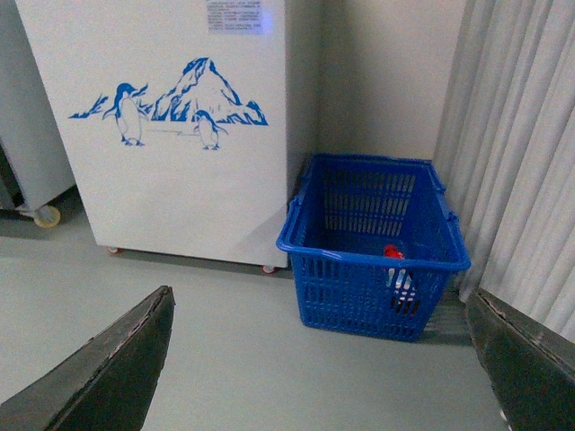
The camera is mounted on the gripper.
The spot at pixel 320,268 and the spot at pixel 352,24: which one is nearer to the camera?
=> the spot at pixel 320,268
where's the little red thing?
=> in the blue basket
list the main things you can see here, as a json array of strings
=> ["blue plastic basket", "small red object", "white cabinet with a penguin and mountain drawing", "grey floor", "pale wall", "two dark gripper fingers"]
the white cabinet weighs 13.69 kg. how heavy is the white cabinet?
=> the white cabinet weighs 13.69 kg.
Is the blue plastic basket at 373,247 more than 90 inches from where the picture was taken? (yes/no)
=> no
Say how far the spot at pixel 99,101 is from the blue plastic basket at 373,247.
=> about 30.4 inches
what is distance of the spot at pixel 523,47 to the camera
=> about 23.1 inches
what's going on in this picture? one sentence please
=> a gripper with two dark fingers faces a grey floor where a blue plastic basket holding a small red object sits beside a white cabinet decorated with penguins and mountains.
